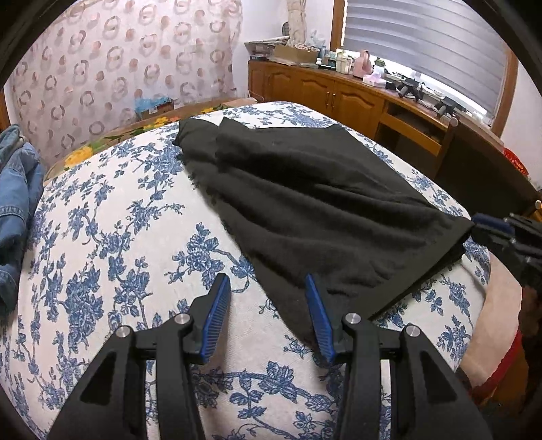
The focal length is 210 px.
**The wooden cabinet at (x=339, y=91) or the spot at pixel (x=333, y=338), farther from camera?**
wooden cabinet at (x=339, y=91)

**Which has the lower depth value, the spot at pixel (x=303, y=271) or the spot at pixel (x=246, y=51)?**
spot at pixel (x=303, y=271)

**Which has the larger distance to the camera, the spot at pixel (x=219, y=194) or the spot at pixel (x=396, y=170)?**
spot at pixel (x=396, y=170)

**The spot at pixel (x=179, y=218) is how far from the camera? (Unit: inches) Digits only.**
6.5

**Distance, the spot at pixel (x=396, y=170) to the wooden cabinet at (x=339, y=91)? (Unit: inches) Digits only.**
47.7

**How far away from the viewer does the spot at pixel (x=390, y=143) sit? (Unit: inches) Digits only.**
46.5

